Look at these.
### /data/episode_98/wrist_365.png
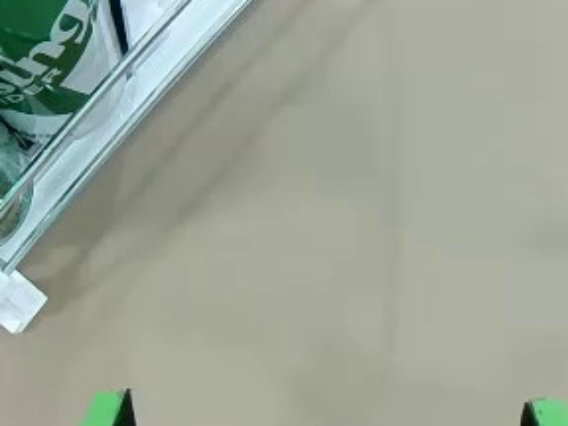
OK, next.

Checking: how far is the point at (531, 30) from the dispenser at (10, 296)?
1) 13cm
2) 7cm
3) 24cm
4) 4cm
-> 3) 24cm
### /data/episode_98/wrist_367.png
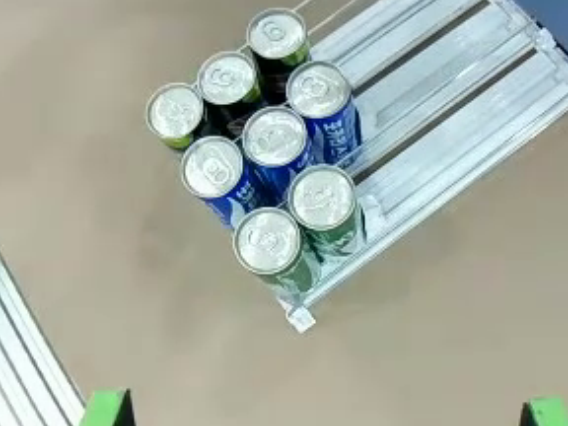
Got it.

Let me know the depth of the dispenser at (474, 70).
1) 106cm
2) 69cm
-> 2) 69cm
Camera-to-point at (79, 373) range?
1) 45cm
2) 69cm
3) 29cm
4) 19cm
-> 2) 69cm
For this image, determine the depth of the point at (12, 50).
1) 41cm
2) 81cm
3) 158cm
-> 2) 81cm
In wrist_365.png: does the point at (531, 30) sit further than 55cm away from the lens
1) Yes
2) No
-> 2) No
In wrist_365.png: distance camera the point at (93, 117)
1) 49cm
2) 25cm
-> 2) 25cm
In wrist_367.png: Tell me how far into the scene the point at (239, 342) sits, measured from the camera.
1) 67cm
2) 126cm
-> 1) 67cm
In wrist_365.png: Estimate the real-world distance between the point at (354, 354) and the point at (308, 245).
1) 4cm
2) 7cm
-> 1) 4cm
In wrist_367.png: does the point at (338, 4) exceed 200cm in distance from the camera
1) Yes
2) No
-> 2) No
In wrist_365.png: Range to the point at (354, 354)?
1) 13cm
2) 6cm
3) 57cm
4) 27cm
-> 4) 27cm
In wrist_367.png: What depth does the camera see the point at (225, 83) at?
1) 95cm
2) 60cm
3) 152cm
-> 2) 60cm
